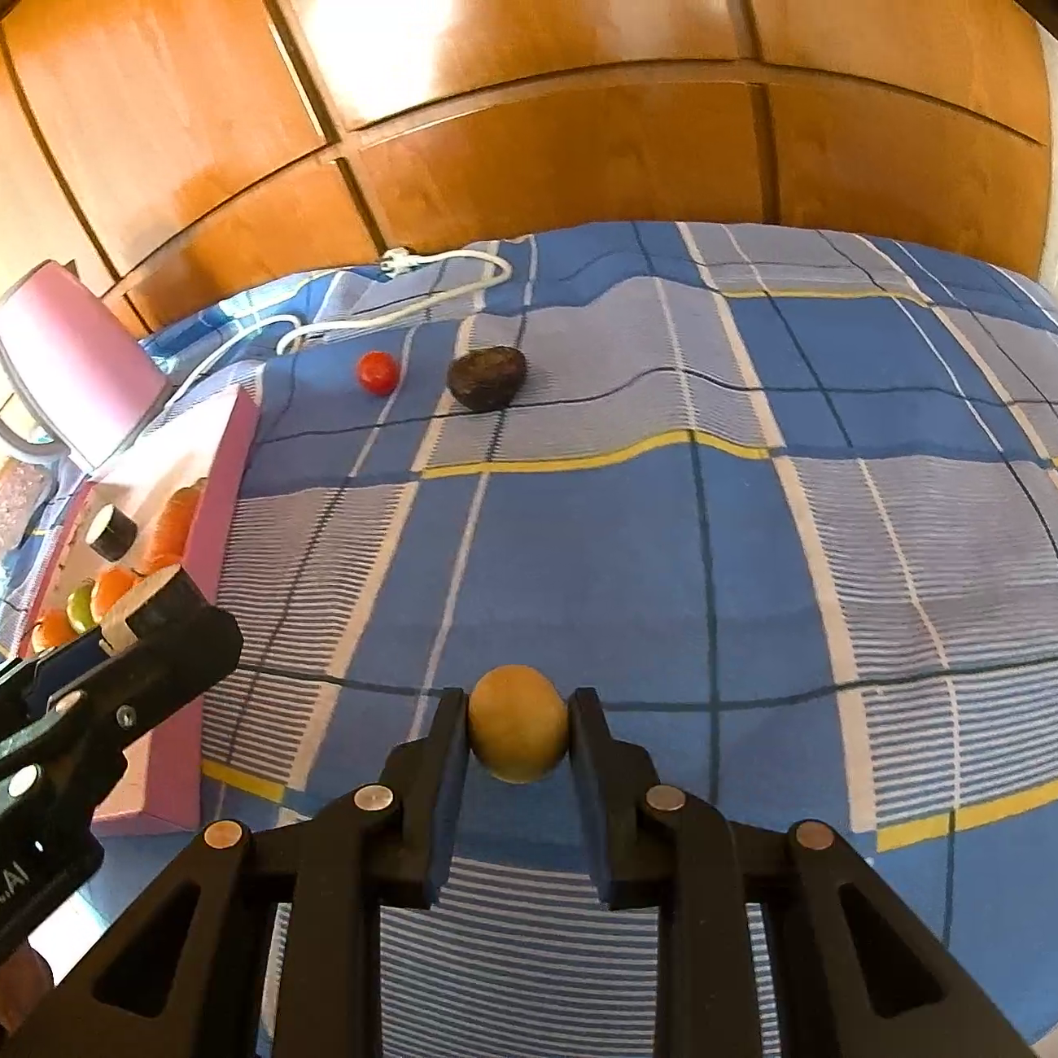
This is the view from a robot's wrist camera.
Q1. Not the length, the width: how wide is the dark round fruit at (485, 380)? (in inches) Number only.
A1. 1.6

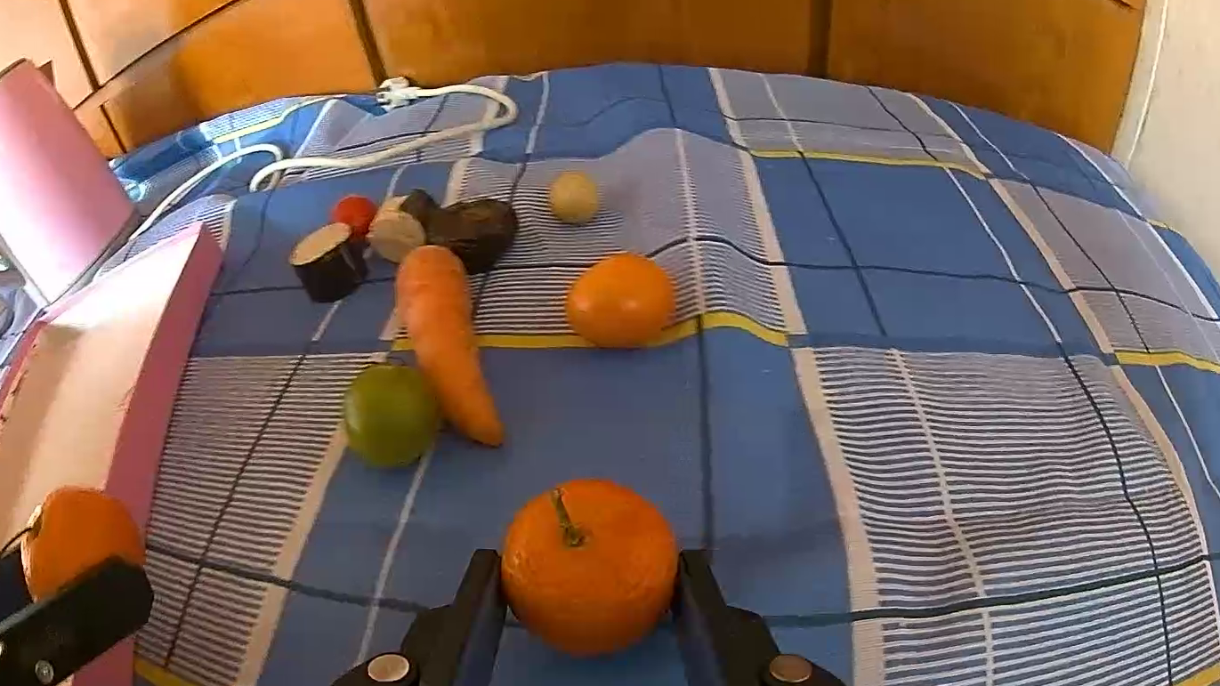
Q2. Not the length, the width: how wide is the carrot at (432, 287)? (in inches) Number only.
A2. 0.8

